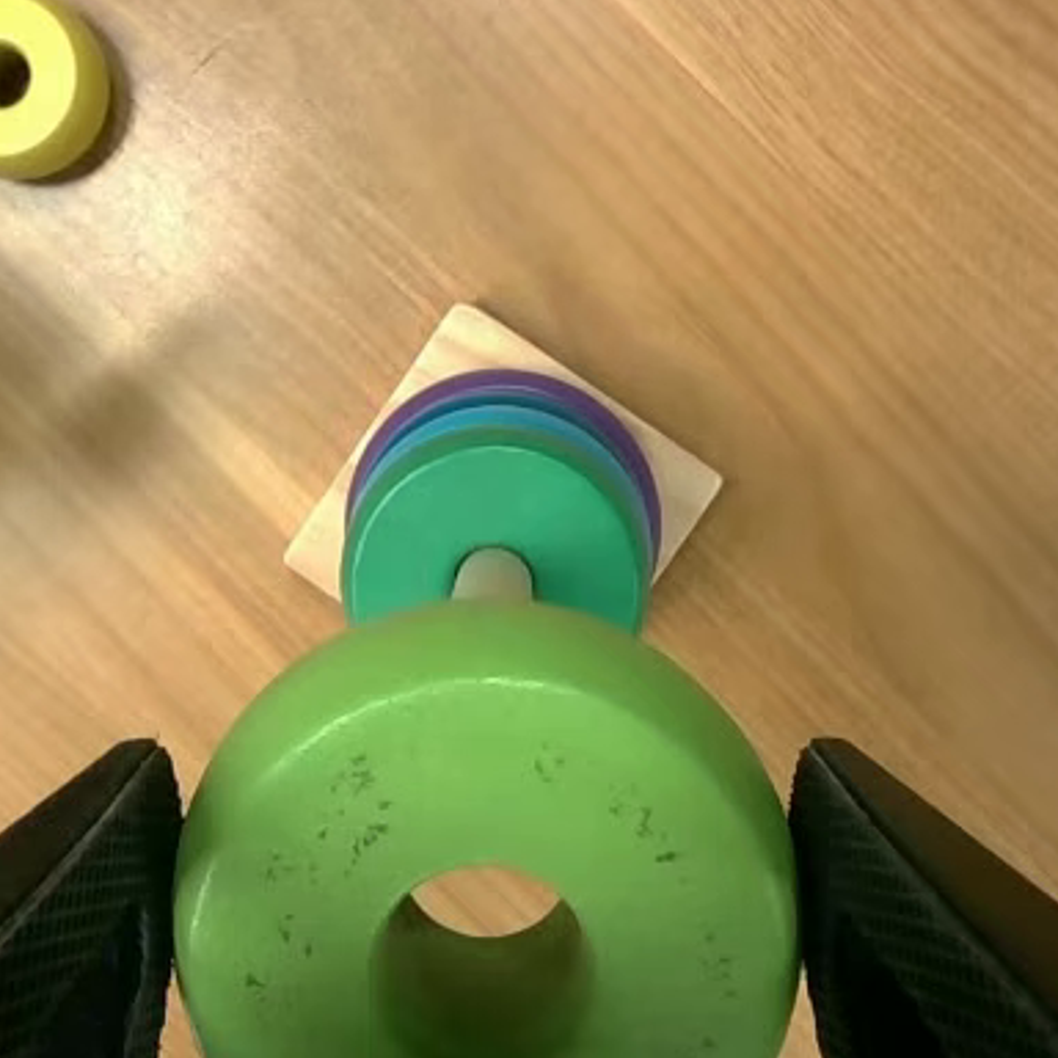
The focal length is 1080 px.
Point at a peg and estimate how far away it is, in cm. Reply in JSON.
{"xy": [491, 571], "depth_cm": 20.1}
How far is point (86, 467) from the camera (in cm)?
30.0
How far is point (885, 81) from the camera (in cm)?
28.7
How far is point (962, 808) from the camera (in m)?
0.301
